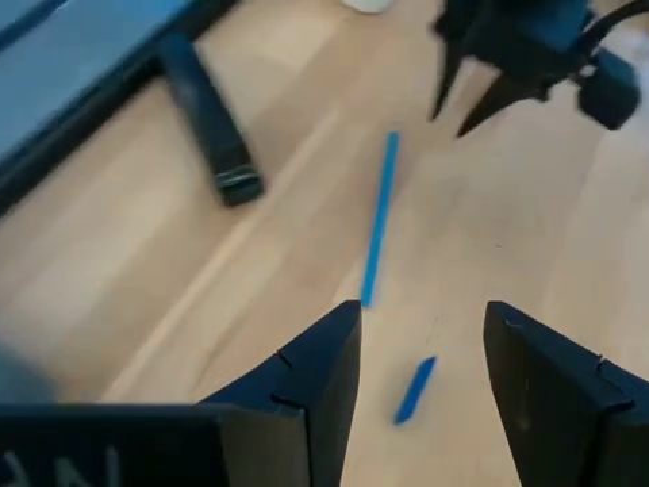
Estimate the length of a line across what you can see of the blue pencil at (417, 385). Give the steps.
Physical size ~ 4.9 cm
Edges: (399, 424), (431, 357)
Size in the image = sqrt((431 - 399)**2 + (424 - 357)**2) = 74 px
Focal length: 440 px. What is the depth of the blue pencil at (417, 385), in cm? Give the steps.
Depth = focal length * physical size / size in the image = 440 * 4.9 / 74 = 29.1 cm
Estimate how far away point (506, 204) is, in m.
0.37
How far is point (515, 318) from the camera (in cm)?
9.2
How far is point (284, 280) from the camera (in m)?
0.32
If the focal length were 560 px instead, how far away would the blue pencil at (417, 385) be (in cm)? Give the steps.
Depth = focal length * physical size / size in the image = 560 * 4.9 / 74 = 37.1 cm
